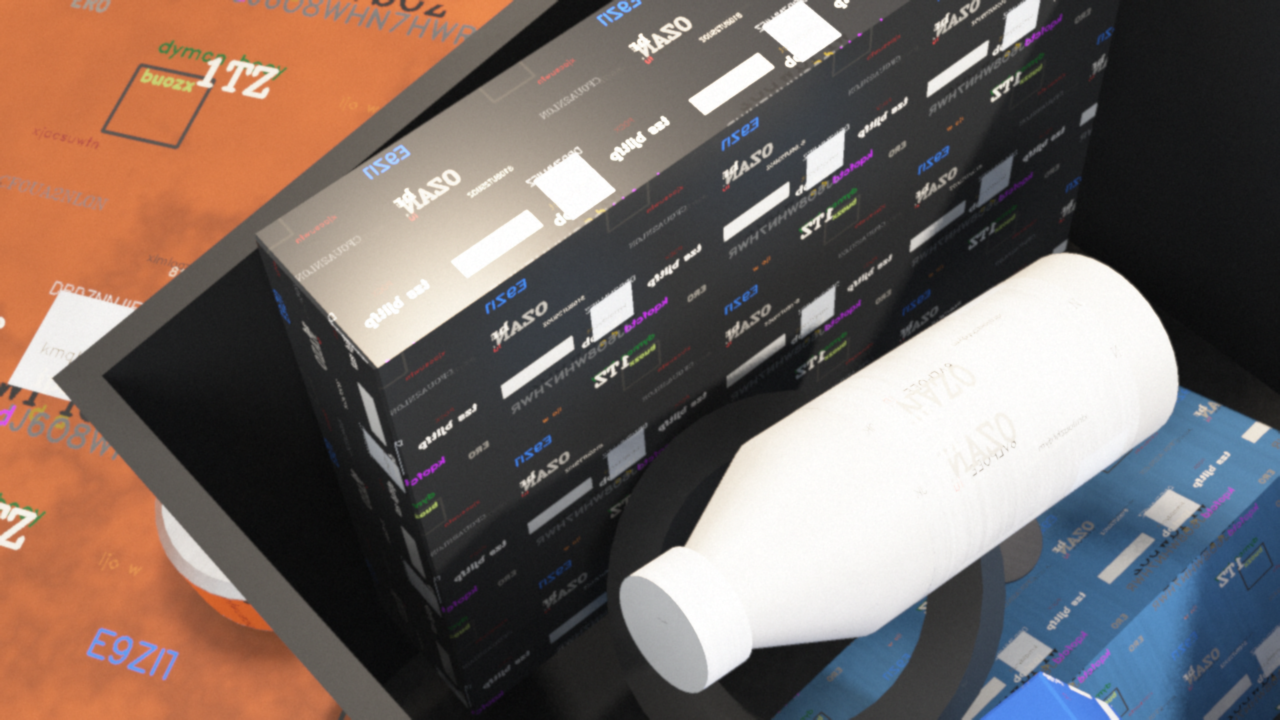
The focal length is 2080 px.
Please identify which of the spot at (833, 303) and the box seen at (654, 271) is nearest the camera.

The box seen at (654, 271)

Which is nearer to us in this shot, the bottle seen at (909, 471) or the spot at (1063, 44)?

The bottle seen at (909, 471)

Give me the range from the camera to the spot at (808, 522).

0.463 m

Guess how far the spot at (737, 530) is from the lens.

0.466 m

Please tell me whether the spot at (340, 67) or the spot at (1016, 178) is farther from the camera.

The spot at (340, 67)

